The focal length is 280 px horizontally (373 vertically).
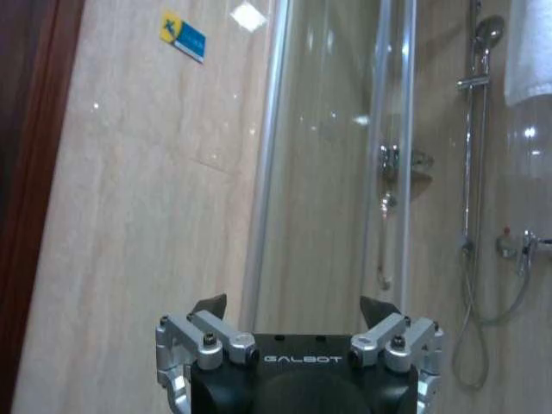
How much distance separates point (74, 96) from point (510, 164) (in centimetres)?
144.8

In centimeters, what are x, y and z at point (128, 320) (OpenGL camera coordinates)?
(-35.3, -19.5, -65.8)

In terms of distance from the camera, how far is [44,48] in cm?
55.6

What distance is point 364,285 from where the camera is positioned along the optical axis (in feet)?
2.000

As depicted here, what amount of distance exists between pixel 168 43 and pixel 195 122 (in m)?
0.161

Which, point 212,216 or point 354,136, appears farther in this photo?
point 212,216

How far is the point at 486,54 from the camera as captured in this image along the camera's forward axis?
123.4 centimetres

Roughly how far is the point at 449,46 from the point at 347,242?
45.89 inches

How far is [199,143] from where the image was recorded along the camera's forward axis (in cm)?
77.8

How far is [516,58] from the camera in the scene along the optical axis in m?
0.582

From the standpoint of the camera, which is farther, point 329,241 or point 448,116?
point 448,116

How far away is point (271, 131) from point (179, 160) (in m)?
0.304

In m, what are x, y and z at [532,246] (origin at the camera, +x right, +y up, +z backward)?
(0.921, -0.100, -1.021)

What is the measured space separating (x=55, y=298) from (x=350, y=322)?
61.8 cm

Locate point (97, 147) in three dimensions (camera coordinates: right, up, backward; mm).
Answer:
(-402, 102, -620)

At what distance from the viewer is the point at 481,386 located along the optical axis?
1.079 metres

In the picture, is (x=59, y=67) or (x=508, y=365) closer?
(x=59, y=67)

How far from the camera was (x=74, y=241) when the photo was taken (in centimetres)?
59.2

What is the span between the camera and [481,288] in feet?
3.683

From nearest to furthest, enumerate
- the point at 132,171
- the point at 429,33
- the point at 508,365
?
the point at 132,171 < the point at 508,365 < the point at 429,33

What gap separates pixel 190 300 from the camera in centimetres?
75.3

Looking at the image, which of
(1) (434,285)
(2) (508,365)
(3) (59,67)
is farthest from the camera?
(1) (434,285)

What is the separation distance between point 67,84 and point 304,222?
58.4cm
